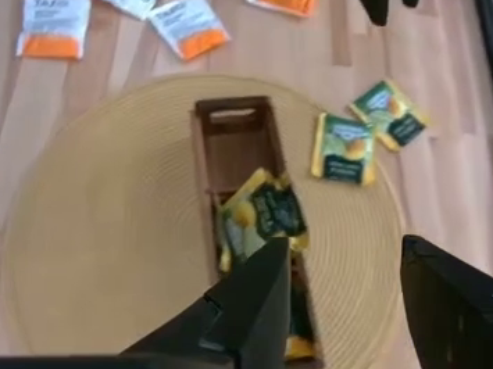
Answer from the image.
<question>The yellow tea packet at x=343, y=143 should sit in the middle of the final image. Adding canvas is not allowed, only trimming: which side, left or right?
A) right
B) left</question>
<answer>B</answer>
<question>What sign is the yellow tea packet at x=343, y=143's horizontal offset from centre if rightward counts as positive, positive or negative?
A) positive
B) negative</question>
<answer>A</answer>
